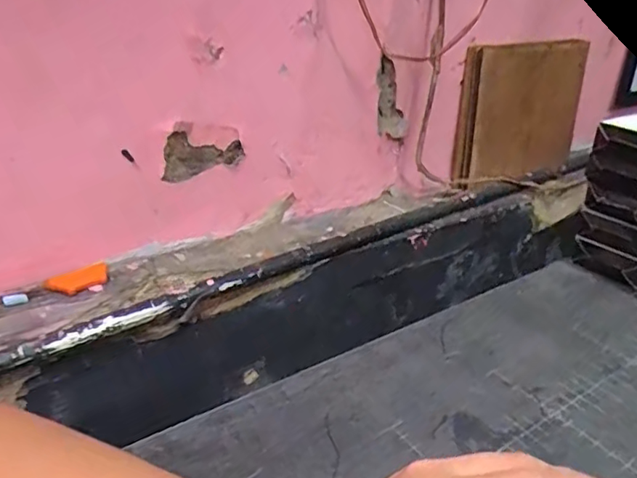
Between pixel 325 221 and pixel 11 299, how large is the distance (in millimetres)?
446

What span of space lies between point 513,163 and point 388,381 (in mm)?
773

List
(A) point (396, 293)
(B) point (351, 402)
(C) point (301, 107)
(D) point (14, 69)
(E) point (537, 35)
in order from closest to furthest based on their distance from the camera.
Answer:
(B) point (351, 402), (D) point (14, 69), (C) point (301, 107), (A) point (396, 293), (E) point (537, 35)

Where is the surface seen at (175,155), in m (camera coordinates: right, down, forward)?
(-0.182, -0.106, 0.715)

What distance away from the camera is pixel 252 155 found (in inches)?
30.58

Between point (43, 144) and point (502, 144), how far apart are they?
2.496 ft

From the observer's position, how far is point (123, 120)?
595 mm

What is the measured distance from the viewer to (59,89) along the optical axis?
0.485 metres

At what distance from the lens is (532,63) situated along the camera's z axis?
3.289ft

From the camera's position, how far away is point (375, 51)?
2.677 ft

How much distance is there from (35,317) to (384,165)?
21.68 inches

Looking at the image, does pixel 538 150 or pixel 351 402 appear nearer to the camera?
pixel 351 402

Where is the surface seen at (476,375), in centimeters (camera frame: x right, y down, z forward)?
(11.4, 9.8, 40.3)

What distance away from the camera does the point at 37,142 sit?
56.6 centimetres

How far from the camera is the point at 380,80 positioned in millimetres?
844

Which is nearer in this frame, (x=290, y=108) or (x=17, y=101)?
(x=17, y=101)

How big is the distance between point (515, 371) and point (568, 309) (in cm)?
10.8

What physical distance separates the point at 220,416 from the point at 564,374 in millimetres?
246

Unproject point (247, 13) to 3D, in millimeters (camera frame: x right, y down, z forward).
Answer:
(-87, -275, 682)

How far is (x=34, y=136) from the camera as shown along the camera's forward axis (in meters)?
0.551

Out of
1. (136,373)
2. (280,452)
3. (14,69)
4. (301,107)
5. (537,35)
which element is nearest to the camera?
(280,452)

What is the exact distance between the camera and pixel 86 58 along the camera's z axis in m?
0.434

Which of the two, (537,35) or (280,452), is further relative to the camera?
(537,35)
